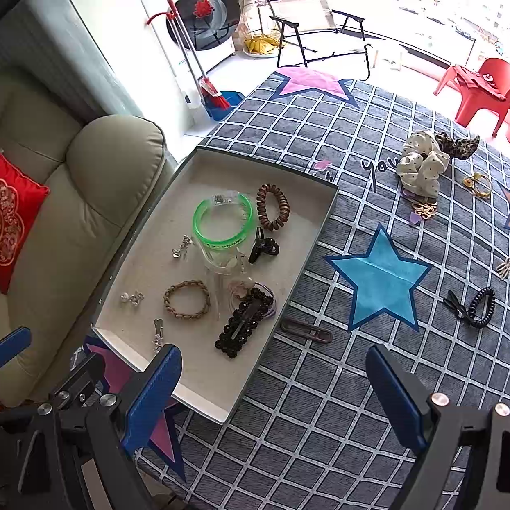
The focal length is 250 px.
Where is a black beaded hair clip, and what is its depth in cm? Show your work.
Location: (253, 307)
Endpoints: (222, 351), (263, 293)
Apparent span = √((263 - 222)² + (351 - 293)²) = 71 px
Actual span ≈ 7.9 cm
Depth = focal length × actual span / apparent span = 250 × 7.9 / 71 = 27.8 cm
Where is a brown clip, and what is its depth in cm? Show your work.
Location: (310, 332)
Endpoints: (280, 322), (331, 338)
Apparent span = √((331 - 280)² + (338 - 322)²) = 53 px
Actual span ≈ 6.0 cm
Depth = focal length × actual span / apparent span = 250 × 6.0 / 53 = 28.3 cm
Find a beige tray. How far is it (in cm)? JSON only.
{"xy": [212, 383], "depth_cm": 26.5}
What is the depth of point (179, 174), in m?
0.314
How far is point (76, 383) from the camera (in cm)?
10.6
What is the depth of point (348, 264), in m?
0.285
